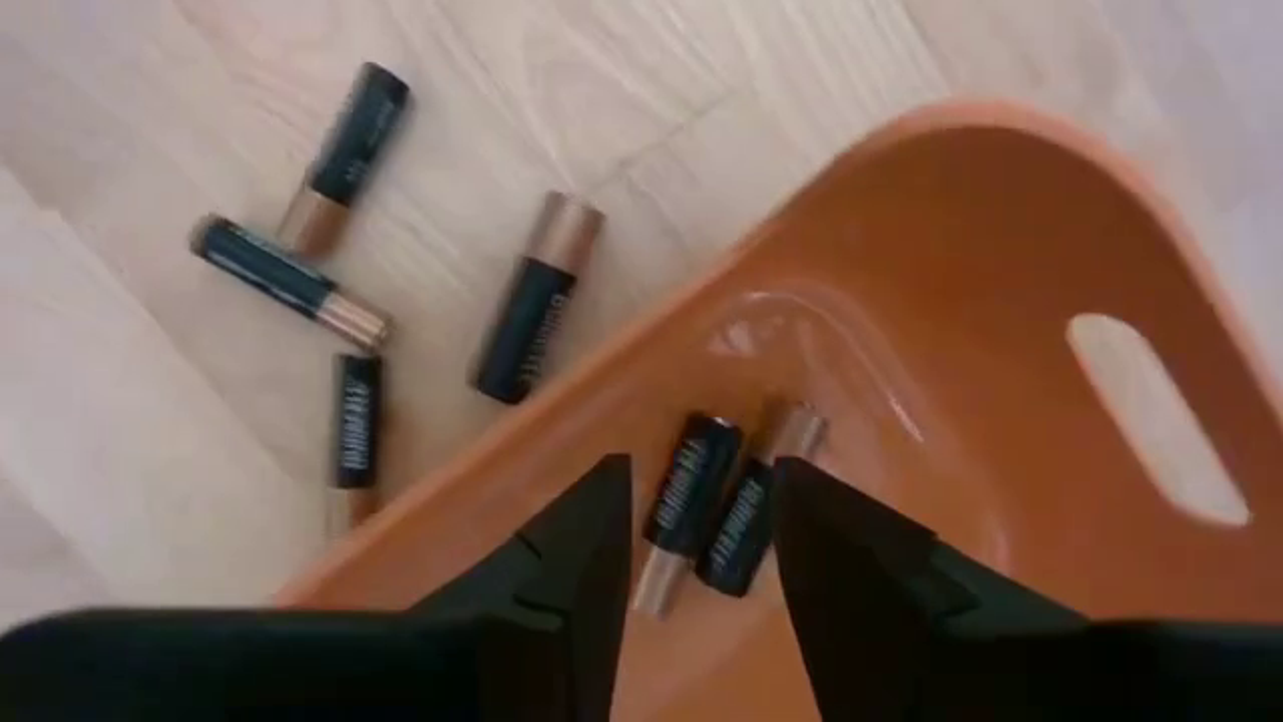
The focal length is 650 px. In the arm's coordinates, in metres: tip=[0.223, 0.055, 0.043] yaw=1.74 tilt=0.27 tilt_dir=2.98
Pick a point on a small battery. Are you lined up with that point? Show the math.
Small battery: pixel (702, 462)
Spot straight below the gripper: (671, 419)
Error right in the picture: about 0.007 m
Error up in the picture: about -0.009 m
Picture right, in the arm's axes = (cos(yaw), sin(yaw)) = (cos(1.74), sin(1.74)) = (-0.168, 0.986)
Picture up, in the arm's axes = (-sin(yaw), cos(yaw)) = (-0.986, -0.168)
Move = error right * picture right + error up * picture up = 0.007 * (-0.168, 0.986) + (-0.009) * (-0.986, -0.168) = (0.008, 0.008) m
Target = tip + move = (0.223, 0.055) + (0.008, 0.008) = (0.231, 0.063) m
Length of the move = sqrt(0.008^2 + 0.008^2) = 0.011 m
Lined up (within 0.02 m)? 0.011 < 0.02, so yes
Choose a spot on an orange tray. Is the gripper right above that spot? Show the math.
Orange tray: pixel (889, 307)
Spot straight below the gripper: (671, 419)
Error right in the picture: about 0.052 m
Error up in the picture: about 0.028 m
Picture right, in the arm's axes = (cos(yaw), sin(yaw)) = (cos(1.74), sin(1.74)) = (-0.168, 0.986)
Picture up, in the arm's axes = (-sin(yaw), cos(yaw)) = (-0.986, -0.168)
Move = error right * picture right + error up * picture up = 0.052 * (-0.168, 0.986) + 0.028 * (-0.986, -0.168) = (-0.036, 0.047) m
Target = tip + move = (0.223, 0.055) + (-0.036, 0.047) = (0.187, 0.102) m
Length of the move = sqrt((-0.036)^2 + 0.047^2) = 0.059 m
Lined up (within 0.02 m)? 0.059 >= 0.02, so no
